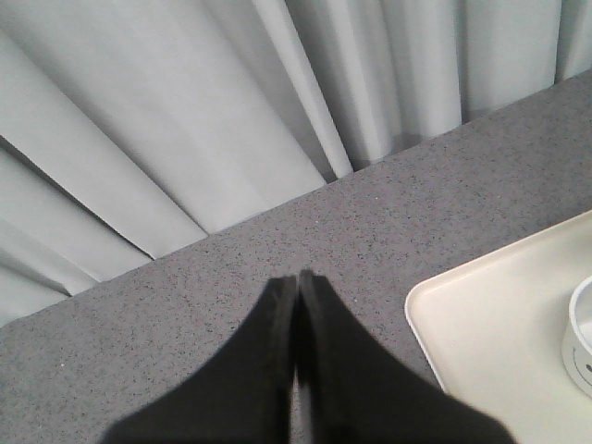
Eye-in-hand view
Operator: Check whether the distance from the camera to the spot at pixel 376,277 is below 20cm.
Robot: no
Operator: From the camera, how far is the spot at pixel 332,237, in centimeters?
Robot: 60.3cm
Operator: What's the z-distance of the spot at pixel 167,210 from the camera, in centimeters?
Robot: 61.2cm
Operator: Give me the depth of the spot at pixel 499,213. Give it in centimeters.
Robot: 54.4cm
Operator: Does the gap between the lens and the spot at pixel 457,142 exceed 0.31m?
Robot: yes
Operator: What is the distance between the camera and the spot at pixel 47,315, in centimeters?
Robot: 67.9cm
